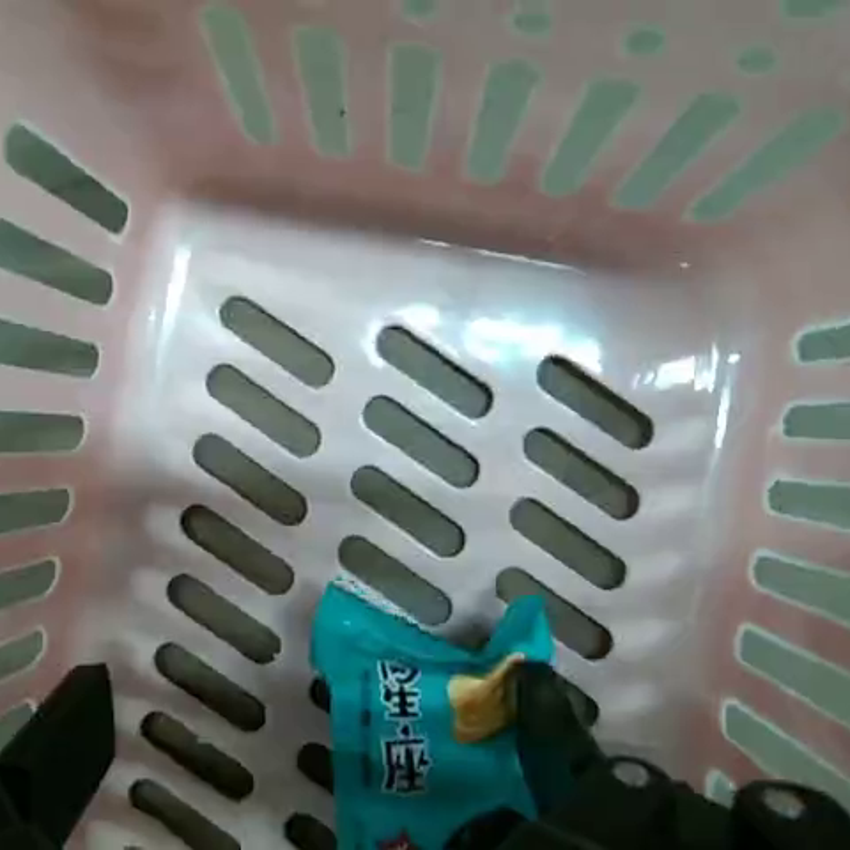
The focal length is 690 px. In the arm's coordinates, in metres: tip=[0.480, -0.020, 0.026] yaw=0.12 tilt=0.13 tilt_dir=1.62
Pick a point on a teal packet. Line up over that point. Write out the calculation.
Teal packet: pixel (422, 716)
Going straight down, the gripper lands at: (320, 658)
Error right in the image: about 0.023 m
Error up in the image: about -0.010 m
Image right, in the arm's axes = (cos(yaw), sin(yaw)) = (cos(0.12), sin(0.12)) = (0.993, 0.120)
Image up, in the arm's axes = (-sin(yaw), cos(yaw)) = (-0.120, 0.993)
Move = error right * image right + error up * image up = 0.023 * (0.993, 0.120) + (-0.010) * (-0.120, 0.993) = (0.024, -0.007) m
Goal = tip + move = (0.480, -0.020) + (0.024, -0.007) = (0.504, -0.027) m
Distance to move = sqrt(0.024^2 + (-0.007)^2) = 0.025 m
Lined up before the move (within 0.02 m)? 0.025 >= 0.02, so no
